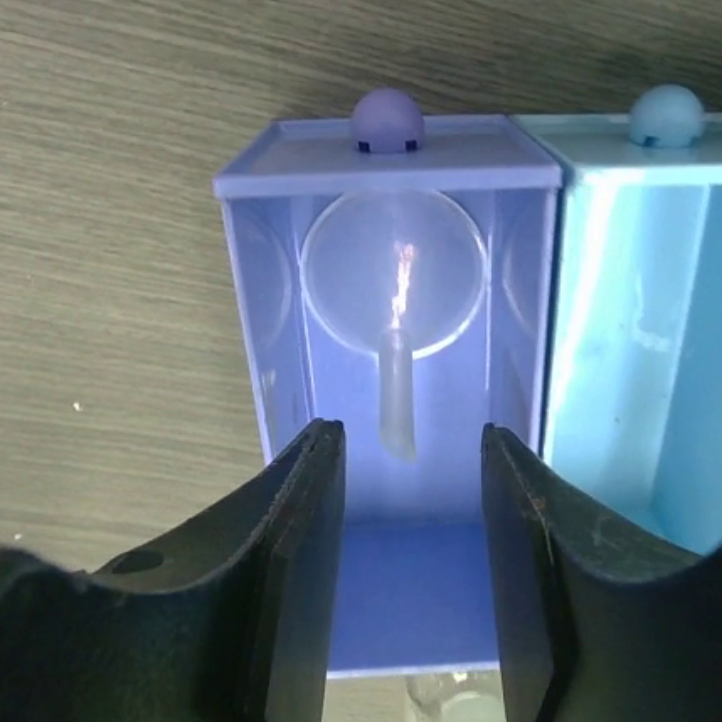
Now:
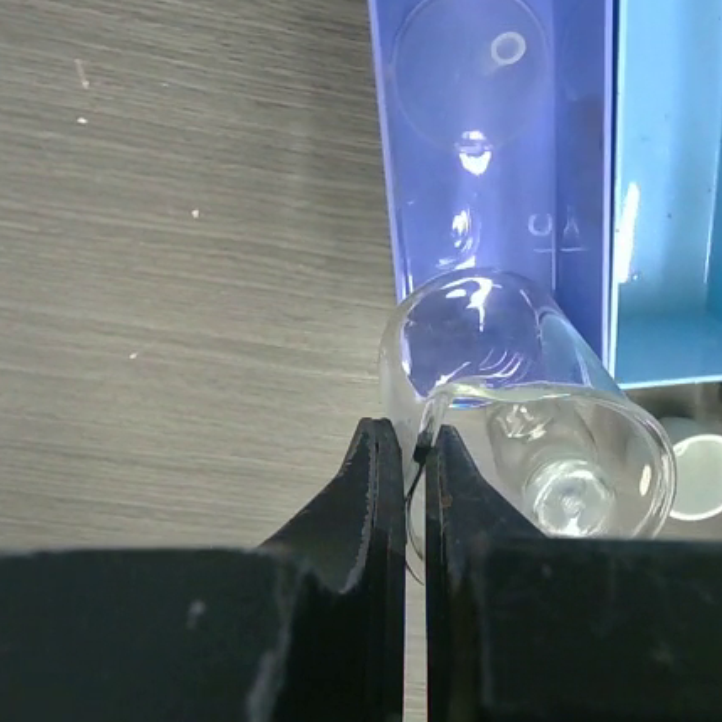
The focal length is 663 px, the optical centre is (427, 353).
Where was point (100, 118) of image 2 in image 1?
out of view
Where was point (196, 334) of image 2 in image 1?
[86, 517]
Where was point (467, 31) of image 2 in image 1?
[391, 230]
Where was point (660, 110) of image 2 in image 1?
[615, 316]
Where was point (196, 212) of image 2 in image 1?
[77, 405]
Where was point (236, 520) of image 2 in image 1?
hidden
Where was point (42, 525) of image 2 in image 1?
out of view
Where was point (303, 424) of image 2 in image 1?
hidden
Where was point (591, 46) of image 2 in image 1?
[523, 332]
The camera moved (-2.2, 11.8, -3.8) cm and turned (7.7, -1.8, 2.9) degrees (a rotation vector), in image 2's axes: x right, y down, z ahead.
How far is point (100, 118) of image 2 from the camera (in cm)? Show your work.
Match in image 1: out of view, so can't triangulate
Depth ≈ 26.6 cm
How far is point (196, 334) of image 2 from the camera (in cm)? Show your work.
Match in image 1: (86, 517)
Lens distortion: small
Without the rotation = (86, 517) rotated by (-7.7, 1.8, -2.9) degrees = (108, 629)
Disparity in y = 629 − 334 = 295 px
Pixels from centre = 629 − 353 = 276 px
Depth = (focal length × move down − pixels from centre × move ahead) / disparity = (663 × 11.8 − 276 × (-3.8)) / 295 = (7823.4 − (-1048.8)) / 295 = 8872.2 / 295 = 30.1 cm
